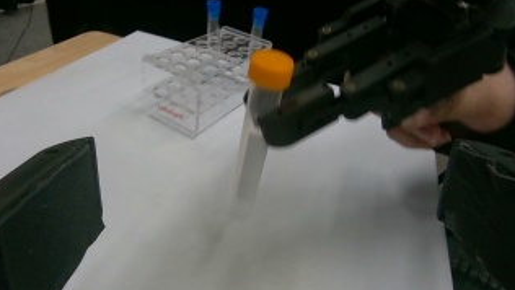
From this photo, how wide is the orange cap? Tell me briefly.
=> Something like 0.8in.
